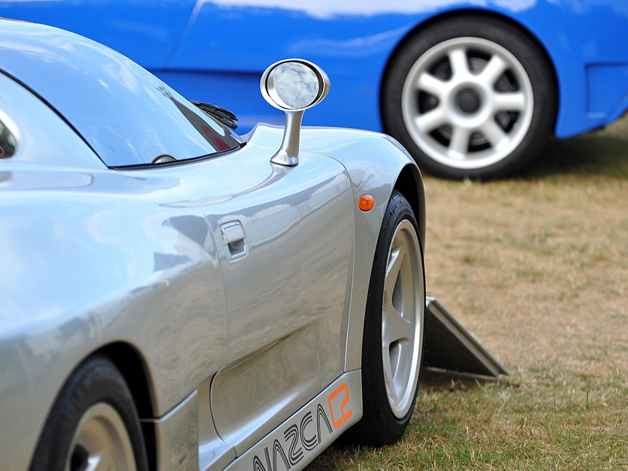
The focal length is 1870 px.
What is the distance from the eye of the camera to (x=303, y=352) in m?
4.42

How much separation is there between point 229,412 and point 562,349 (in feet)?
12.7

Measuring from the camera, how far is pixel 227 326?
3544 mm

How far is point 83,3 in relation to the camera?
1149 centimetres

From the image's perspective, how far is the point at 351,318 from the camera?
489 cm

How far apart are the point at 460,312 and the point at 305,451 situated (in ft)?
12.9

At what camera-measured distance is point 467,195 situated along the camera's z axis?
39.4ft

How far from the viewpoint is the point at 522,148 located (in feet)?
39.6

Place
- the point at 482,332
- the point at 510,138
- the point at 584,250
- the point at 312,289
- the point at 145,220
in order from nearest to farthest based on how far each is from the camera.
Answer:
the point at 145,220 < the point at 312,289 < the point at 482,332 < the point at 584,250 < the point at 510,138

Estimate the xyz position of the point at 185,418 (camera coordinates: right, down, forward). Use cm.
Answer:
(-23, 33, 334)

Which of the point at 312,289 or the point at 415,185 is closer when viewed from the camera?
the point at 312,289

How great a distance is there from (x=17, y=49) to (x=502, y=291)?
17.2 ft

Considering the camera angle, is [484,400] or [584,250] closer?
[484,400]

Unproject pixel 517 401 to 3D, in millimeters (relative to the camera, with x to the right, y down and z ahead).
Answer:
(685, 558, 6284)

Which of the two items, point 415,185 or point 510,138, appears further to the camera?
point 510,138

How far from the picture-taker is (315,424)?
15.0 ft

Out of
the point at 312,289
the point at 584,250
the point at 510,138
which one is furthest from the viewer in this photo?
the point at 510,138

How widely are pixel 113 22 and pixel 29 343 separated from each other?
915cm

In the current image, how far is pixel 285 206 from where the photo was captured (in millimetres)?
4113

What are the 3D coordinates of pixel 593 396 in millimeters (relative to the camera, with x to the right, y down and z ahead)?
(949, 545, 6343)

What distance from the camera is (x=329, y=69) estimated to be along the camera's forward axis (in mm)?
11808

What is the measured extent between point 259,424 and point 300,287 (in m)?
0.37

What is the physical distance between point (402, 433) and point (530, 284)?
364cm
